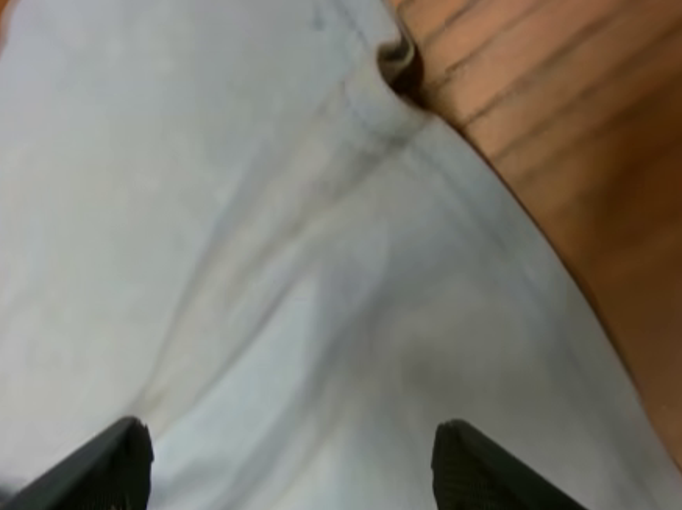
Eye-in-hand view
The distance from the fingertips to the cloth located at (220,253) is 83 millimeters.
